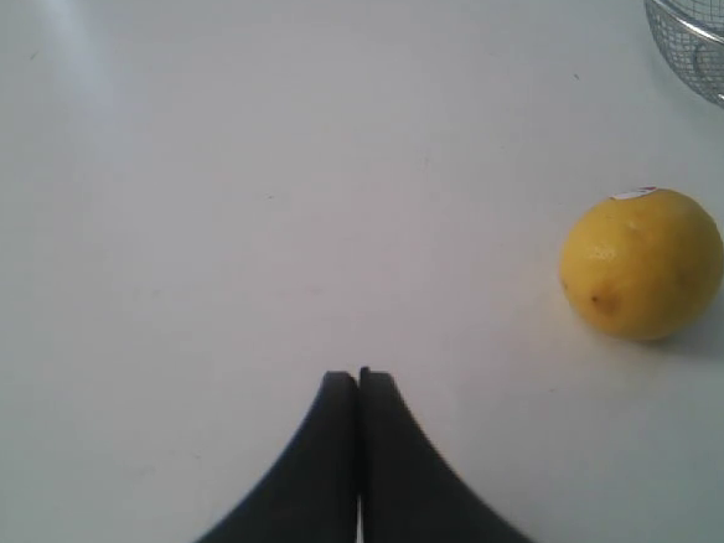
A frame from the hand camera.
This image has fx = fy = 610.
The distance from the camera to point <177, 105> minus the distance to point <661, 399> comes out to 13.8 cm.
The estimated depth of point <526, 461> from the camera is 22.3 cm.
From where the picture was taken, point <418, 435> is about 9.2 cm away.
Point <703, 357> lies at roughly 24.9 cm from the camera.
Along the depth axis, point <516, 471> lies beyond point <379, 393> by 11.5 cm.
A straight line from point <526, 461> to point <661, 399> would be 6.0 cm long.
